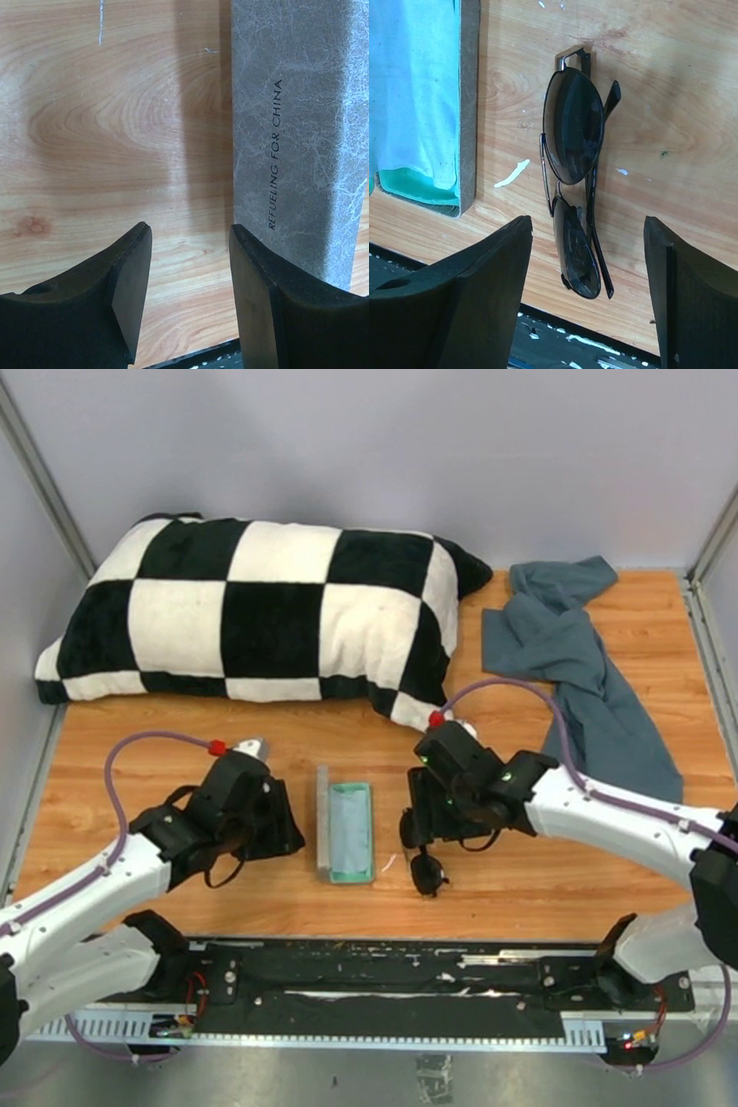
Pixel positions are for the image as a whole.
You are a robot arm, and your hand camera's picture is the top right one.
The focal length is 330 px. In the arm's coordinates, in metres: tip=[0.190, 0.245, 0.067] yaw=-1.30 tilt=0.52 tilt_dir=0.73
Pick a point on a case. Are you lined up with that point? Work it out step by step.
Case: at (469, 100)
Going straight down, the gripper lands at: (611, 182)
Gap right in the image ≈ -0.080 m
Gap up in the image ≈ 0.046 m
Image right, in the arm's axes = (cos(yaw), sin(yaw)) = (cos(-1.30), sin(-1.30)) = (0.267, -0.964)
Image up, in the arm's axes = (-sin(yaw), cos(yaw)) = (0.964, 0.267)
Move = gap right · image right + gap up · image up = -0.080 · (0.267, -0.964) + 0.046 · (0.964, 0.267) = (0.023, 0.089) m
Goal = tip + move = (0.190, 0.245) + (0.023, 0.089) = (0.213, 0.334) m
Length of the move = √(0.023² + 0.089²) = 0.092 m
Lined up (within 0.02 m)? 0.092 ≥ 0.02, so no
